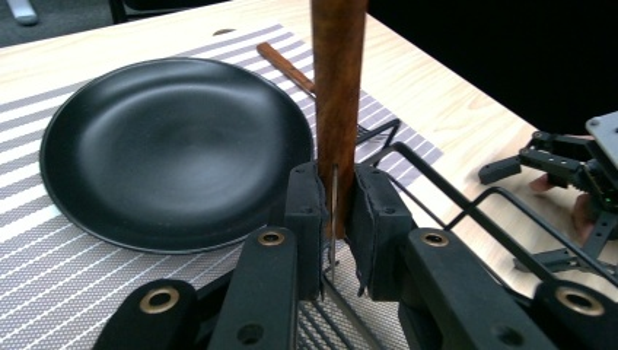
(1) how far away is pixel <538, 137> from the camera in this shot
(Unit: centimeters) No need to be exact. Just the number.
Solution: 31
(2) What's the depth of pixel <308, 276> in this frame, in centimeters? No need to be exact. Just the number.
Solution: 8
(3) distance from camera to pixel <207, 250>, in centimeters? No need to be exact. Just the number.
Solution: 21
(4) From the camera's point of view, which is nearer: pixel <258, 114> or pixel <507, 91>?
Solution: pixel <258, 114>
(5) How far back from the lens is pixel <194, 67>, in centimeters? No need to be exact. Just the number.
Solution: 32
